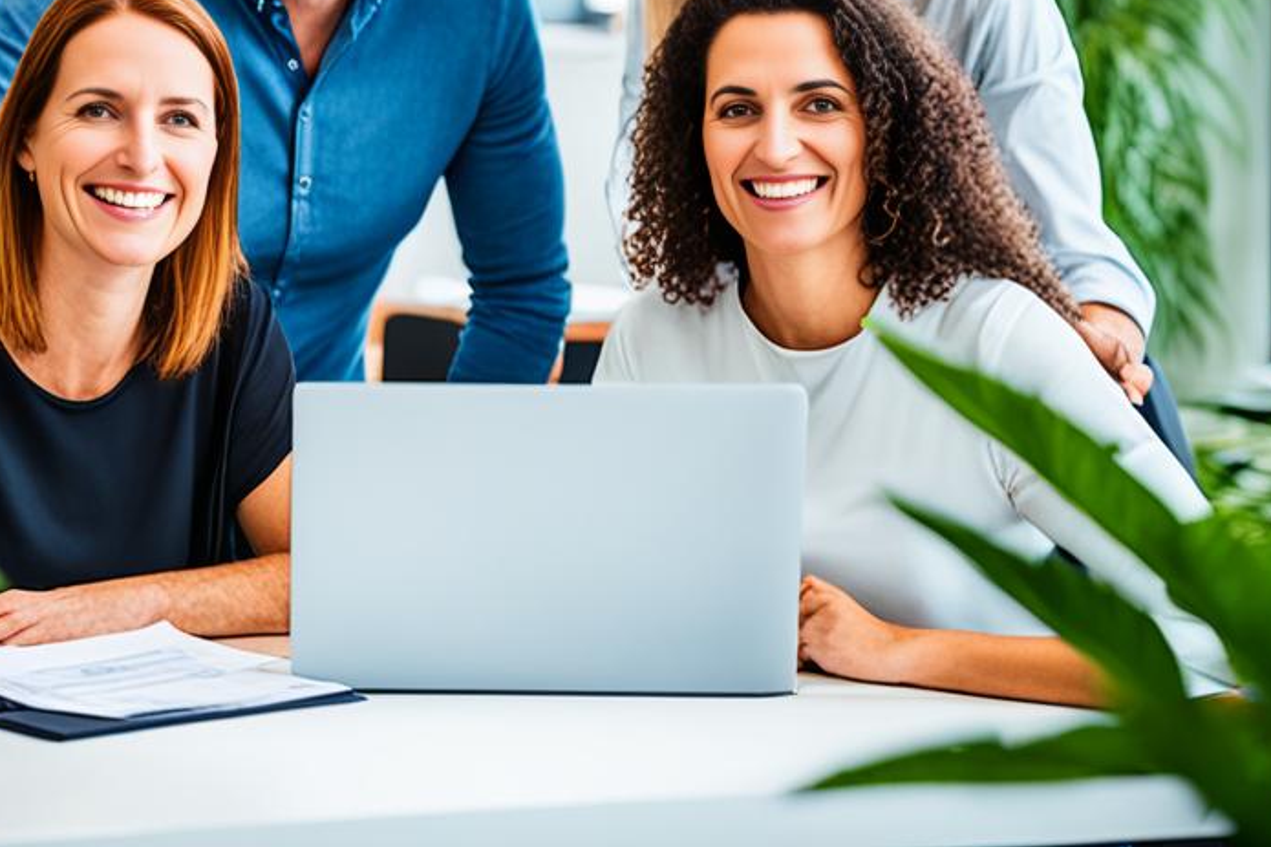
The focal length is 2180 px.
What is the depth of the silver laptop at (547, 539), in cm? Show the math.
Opposite edges: (291, 539), (802, 542)
Actual span ≈ 36.2 cm
Apparent span = √((802 - 291)² + (542 - 539)²) = 511 px
Depth = focal length · actual span / apparent span = 2180 · 36.2 / 511 = 154.4 cm
